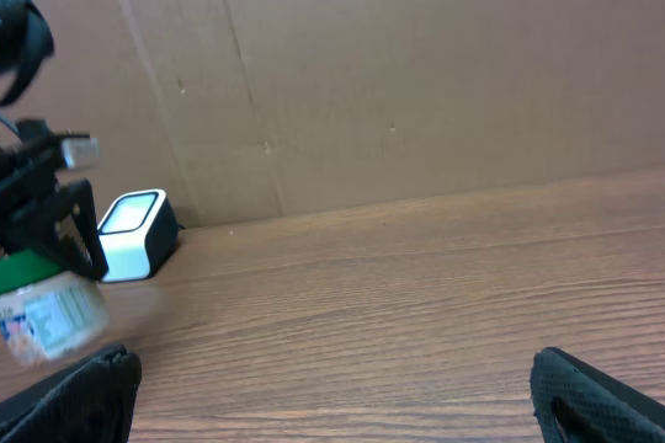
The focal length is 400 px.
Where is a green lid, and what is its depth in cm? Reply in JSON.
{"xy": [24, 268], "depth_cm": 27.8}
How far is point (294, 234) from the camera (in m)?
0.59
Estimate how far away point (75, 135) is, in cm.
33.9
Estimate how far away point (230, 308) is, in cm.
45.1
